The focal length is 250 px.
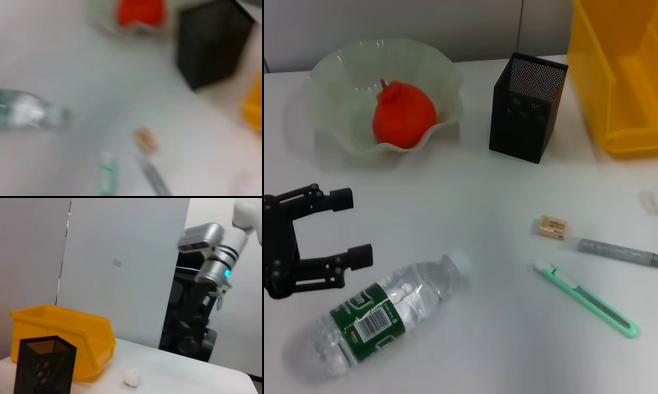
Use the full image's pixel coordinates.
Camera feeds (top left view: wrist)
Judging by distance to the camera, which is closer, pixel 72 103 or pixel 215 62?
pixel 215 62

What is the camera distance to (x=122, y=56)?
1.469 feet

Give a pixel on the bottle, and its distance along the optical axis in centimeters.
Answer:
(29,112), 35.5 centimeters

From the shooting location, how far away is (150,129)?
35.9cm

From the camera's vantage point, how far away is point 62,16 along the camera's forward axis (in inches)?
21.58

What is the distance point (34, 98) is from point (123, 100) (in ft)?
0.436

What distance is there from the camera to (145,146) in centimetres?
33.5

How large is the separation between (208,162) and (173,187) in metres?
0.055

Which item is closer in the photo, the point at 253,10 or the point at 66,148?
the point at 66,148

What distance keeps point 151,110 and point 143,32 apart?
0.503 ft

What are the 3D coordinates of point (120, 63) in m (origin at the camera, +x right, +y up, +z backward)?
(-0.024, 0.063, -0.439)

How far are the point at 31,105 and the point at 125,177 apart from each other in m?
0.168

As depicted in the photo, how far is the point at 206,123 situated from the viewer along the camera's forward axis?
13.79 inches

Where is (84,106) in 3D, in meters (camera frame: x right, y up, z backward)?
(-0.079, -0.013, -0.400)

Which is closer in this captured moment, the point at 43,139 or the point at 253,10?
the point at 43,139

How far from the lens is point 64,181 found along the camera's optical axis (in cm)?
34.0

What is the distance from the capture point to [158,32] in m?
0.446

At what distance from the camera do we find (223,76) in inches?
14.29
